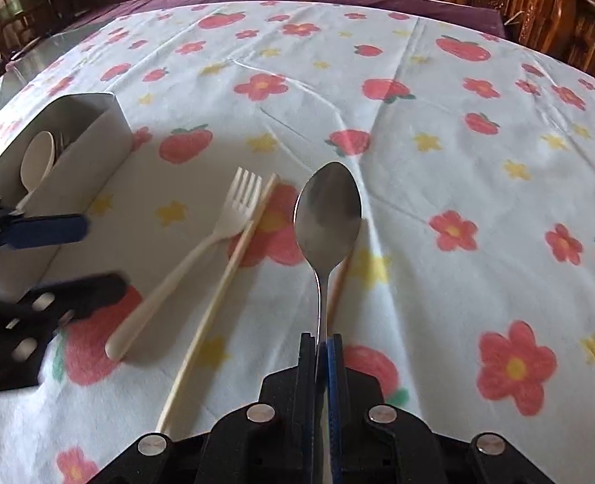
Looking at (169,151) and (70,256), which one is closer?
(70,256)

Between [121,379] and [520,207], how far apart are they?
297 millimetres

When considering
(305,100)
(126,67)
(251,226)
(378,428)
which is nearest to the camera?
(378,428)

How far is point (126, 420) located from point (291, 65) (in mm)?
368

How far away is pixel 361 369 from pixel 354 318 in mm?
29

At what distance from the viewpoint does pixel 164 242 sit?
0.744 feet

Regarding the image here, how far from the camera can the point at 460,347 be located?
17.1cm

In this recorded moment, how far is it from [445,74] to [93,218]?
38.3cm

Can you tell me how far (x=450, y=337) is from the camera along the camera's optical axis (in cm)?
17.5

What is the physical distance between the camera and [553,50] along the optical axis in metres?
0.435

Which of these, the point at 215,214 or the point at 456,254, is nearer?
the point at 456,254

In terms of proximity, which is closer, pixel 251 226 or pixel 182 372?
pixel 182 372

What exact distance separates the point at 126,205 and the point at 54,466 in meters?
0.199

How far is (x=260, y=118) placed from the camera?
11.74 inches

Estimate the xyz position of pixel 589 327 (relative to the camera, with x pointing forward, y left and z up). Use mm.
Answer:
(164, -193, -54)

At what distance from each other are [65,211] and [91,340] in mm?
109

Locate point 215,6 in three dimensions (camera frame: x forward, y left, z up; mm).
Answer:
(541, 163, 452)

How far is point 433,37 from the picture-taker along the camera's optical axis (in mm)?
402

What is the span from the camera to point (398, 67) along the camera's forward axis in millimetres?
344

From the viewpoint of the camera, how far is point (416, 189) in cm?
23.8

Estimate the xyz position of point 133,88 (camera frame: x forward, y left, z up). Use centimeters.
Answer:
(36.7, 20.5, 19.1)

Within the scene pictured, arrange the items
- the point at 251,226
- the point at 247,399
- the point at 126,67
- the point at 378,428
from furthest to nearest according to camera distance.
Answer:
the point at 126,67
the point at 251,226
the point at 247,399
the point at 378,428

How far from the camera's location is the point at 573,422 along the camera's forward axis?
0.437 feet
